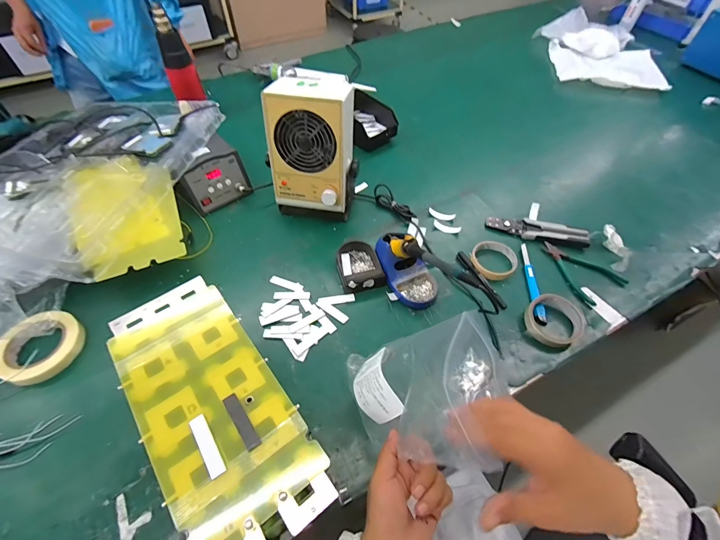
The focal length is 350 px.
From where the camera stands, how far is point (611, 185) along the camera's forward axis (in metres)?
0.785

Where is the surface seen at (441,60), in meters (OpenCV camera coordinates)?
(0.275, -0.703, 1.175)

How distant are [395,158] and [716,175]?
28.98 inches

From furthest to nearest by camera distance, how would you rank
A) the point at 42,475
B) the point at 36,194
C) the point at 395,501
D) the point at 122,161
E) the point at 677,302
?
the point at 677,302 > the point at 122,161 > the point at 36,194 > the point at 42,475 > the point at 395,501

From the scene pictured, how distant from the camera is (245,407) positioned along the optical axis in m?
0.374

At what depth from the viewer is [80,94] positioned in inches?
48.42

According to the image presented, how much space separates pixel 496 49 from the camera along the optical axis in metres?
1.210

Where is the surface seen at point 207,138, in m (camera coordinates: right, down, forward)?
(-0.320, -0.275, 0.732)

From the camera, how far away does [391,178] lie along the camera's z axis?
0.804 metres

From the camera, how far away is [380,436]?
46.5 cm

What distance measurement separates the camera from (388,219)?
73.6 centimetres

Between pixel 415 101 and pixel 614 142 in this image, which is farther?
pixel 415 101

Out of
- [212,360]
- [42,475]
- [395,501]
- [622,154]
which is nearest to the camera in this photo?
[395,501]

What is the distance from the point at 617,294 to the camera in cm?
62.6

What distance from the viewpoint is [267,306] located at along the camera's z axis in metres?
0.609

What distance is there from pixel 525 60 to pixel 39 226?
137.2 cm

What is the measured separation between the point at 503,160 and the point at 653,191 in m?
0.326

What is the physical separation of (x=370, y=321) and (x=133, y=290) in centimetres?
43.0

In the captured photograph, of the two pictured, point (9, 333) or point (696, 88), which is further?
point (696, 88)

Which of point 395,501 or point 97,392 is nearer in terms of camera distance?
point 395,501

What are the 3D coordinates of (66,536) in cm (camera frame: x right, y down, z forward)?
(-34.4, 31.3, 41.0)

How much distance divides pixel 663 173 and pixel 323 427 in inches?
36.21

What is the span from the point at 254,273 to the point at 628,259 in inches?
27.82
